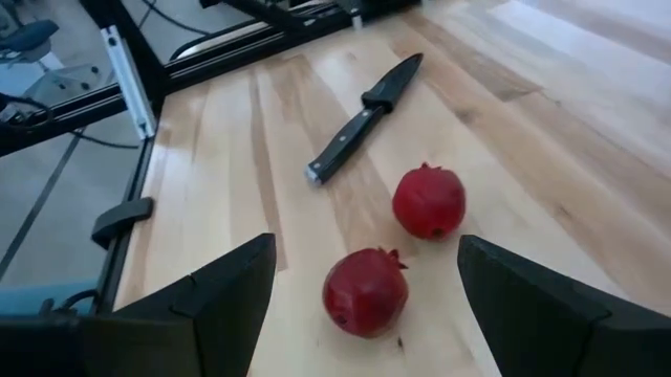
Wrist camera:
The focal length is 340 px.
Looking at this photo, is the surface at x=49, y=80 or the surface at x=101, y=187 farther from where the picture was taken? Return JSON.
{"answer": "surface at x=49, y=80"}

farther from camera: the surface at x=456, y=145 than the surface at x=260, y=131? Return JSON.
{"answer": false}

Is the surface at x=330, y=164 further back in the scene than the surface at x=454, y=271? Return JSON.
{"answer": true}

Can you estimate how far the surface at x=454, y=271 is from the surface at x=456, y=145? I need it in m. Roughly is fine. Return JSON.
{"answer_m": 0.12}

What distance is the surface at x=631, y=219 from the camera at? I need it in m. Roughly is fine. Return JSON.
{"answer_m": 0.20}

